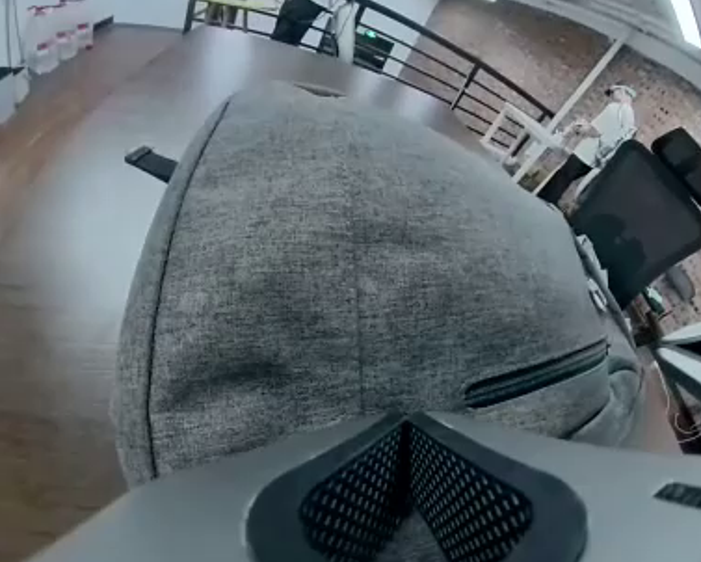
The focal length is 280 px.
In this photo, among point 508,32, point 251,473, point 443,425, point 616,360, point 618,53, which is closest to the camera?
point 251,473

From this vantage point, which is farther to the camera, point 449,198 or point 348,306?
point 449,198

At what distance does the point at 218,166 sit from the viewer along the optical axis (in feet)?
0.403

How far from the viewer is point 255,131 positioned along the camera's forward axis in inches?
5.12

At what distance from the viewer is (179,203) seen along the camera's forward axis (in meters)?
0.117

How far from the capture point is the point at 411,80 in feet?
11.146

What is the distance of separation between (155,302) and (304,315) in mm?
57

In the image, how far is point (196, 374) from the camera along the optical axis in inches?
3.47

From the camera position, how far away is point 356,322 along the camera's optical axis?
0.340ft

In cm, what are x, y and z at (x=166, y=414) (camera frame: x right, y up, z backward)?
(-6.0, -4.2, -8.1)

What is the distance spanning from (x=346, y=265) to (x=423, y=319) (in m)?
0.037

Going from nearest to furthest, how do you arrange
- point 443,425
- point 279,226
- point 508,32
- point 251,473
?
point 251,473, point 443,425, point 279,226, point 508,32

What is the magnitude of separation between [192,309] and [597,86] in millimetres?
4988

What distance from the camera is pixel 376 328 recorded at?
0.105 m

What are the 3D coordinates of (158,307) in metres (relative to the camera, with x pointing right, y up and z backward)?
(-0.070, -0.010, -0.097)

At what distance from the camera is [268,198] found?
0.115 metres

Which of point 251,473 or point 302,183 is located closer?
point 251,473

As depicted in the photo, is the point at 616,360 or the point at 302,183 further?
the point at 616,360

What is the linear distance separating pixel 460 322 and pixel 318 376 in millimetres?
62

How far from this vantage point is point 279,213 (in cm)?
11.3

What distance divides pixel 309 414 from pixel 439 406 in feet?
0.188

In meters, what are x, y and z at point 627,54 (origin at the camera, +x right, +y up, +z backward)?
(3.644, 3.203, -2.021)

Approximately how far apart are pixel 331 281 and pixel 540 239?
0.134 m
